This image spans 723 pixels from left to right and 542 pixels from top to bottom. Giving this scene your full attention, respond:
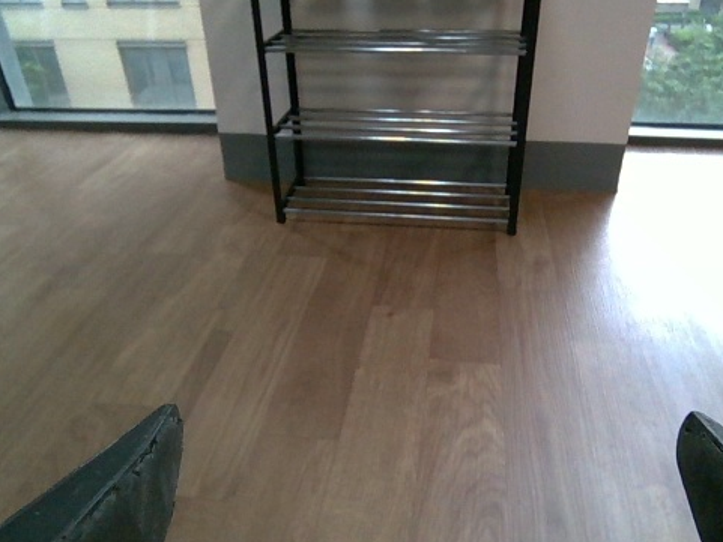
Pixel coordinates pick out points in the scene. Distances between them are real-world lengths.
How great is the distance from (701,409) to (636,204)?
2.317ft

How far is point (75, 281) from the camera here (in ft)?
3.578

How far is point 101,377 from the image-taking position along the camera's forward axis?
2.837 feet

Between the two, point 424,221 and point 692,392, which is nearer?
point 692,392

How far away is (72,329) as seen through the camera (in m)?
0.964

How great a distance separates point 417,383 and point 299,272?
0.371 m

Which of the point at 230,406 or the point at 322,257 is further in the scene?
the point at 322,257

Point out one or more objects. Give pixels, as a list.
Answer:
- rack (263, 75)

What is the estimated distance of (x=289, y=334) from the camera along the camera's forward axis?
0.949 m

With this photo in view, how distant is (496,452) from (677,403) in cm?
27.5

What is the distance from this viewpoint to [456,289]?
3.498ft

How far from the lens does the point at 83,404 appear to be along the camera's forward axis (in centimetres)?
81.8

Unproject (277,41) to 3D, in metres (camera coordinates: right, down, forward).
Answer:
(-0.176, -0.483, 1.280)

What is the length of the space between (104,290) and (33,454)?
37.6 cm

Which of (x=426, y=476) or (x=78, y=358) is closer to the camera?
(x=426, y=476)

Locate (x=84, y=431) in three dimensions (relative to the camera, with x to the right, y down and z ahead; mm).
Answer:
(-358, 209, 778)

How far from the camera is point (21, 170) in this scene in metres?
1.585

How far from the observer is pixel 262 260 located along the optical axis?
1.161 metres
